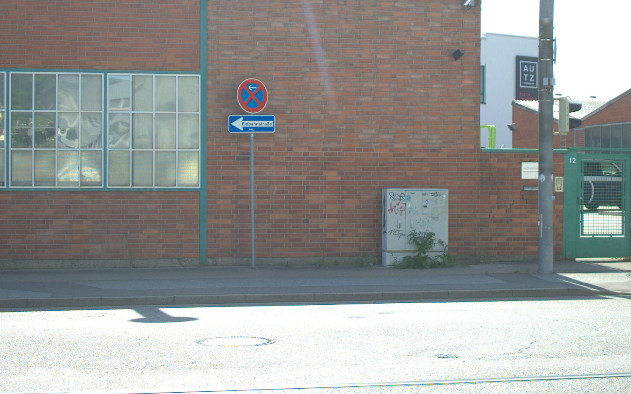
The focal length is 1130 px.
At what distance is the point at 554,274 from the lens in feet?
61.9

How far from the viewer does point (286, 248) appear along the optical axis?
19773 mm

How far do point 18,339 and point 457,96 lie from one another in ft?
35.6

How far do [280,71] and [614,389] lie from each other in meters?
12.3

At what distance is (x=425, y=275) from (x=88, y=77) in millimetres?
6596

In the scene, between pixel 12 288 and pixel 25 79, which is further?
pixel 25 79

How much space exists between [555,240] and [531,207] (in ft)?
5.78

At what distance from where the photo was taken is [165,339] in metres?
11.5

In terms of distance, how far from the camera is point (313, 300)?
16.1m

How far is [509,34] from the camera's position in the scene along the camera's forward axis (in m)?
66.1

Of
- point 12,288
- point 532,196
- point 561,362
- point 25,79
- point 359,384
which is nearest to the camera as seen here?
point 359,384

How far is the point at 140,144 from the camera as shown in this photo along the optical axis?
1931cm

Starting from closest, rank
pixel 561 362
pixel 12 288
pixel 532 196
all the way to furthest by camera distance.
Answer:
pixel 561 362, pixel 12 288, pixel 532 196

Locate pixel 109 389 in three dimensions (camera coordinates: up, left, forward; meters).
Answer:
(-1.43, 1.49, 8.23)

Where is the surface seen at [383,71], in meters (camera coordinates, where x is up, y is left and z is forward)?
(2.14, -1.24, 20.00)

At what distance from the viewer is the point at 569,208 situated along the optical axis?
2062 centimetres

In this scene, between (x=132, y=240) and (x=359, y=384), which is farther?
(x=132, y=240)

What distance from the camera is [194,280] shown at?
701 inches

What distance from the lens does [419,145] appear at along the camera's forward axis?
20.2 metres

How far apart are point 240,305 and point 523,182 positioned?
6964 mm

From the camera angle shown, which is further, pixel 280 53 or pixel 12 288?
pixel 280 53

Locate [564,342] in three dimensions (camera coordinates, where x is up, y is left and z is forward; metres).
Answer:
(-1.47, -2.48, 11.11)

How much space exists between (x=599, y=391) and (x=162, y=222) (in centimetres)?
1229
